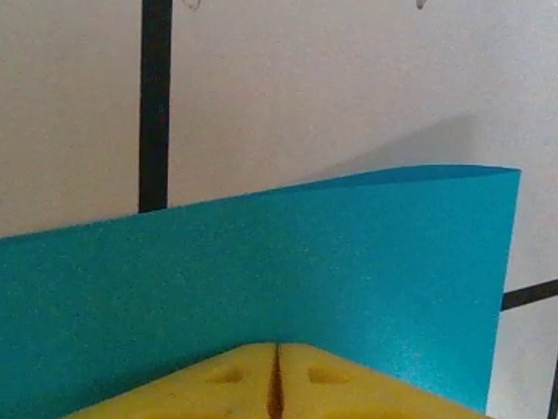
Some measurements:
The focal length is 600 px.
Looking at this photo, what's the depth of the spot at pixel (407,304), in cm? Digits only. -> 10.0
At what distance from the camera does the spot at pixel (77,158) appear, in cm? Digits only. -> 7.1
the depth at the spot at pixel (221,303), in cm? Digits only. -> 8.3
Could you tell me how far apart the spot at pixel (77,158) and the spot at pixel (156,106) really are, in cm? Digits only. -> 1.2
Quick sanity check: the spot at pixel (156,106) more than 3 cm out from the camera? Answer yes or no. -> yes
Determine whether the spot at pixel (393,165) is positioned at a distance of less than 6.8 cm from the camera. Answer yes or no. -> no
